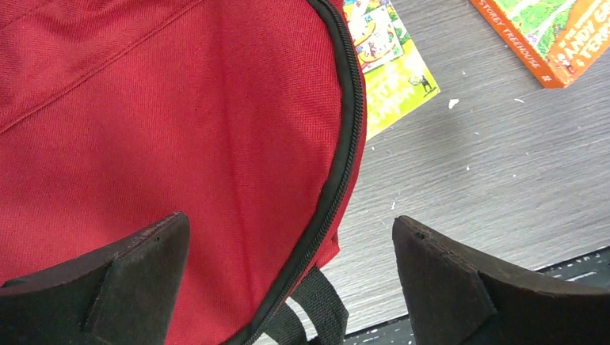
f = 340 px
From the lens, the spot at pixel (592,56) is about 29.3 centimetres away.
From the lens, the spot at pixel (598,65) is about 32.4 centimetres away.
From the lens, the spot at pixel (368,73) is about 26.8 centimetres away.
From the lens, the spot at pixel (316,175) is about 15.1 centimetres away.
